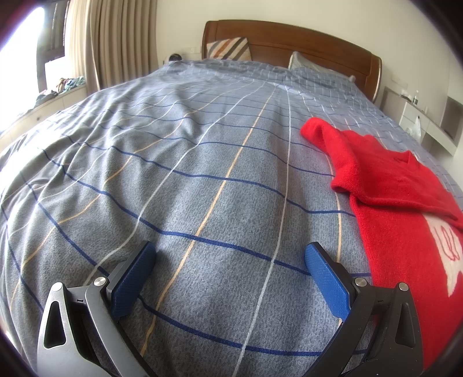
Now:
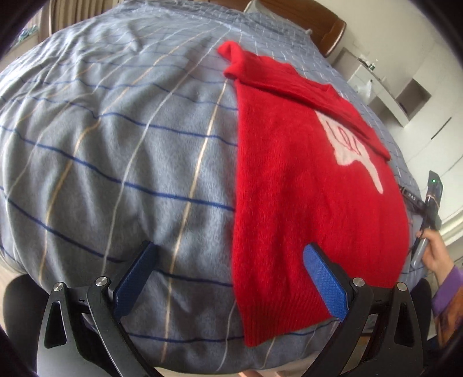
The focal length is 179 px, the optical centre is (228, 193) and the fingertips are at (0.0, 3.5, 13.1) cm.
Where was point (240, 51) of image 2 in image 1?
[339, 139]
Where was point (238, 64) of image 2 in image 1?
[349, 169]
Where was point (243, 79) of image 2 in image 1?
[362, 197]
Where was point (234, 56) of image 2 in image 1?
[336, 150]
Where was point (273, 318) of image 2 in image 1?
out of view
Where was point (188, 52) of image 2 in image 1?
[268, 140]
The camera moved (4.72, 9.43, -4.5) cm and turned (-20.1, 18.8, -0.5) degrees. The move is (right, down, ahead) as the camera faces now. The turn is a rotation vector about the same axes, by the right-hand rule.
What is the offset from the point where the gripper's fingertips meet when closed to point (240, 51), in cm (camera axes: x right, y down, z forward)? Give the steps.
Match in image 1: (339, 139)
Lens distortion: too large to triangulate
Estimated depth ≈ 19.5 cm
Right of the camera ≈ 1.7 cm
Down from the camera ≈ -19.9 cm
Offset = (right, down, depth) - fingertips = (1.7, -19.9, 19.5) - (0.0, 3.5, 13.1) = (1.7, -23.4, 6.4) cm
Between the fingers? no
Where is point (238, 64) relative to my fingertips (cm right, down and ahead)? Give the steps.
Match in image 1: (349, 169)
Lens distortion: too large to triangulate
Estimated depth ≈ 18.4 cm
Right of the camera ≈ 1.2 cm
Down from the camera ≈ -16.2 cm
Offset = (right, down, depth) - fingertips = (1.2, -16.2, 18.4) - (0.0, 3.5, 13.1) = (1.2, -19.7, 5.3) cm
Between the fingers? no
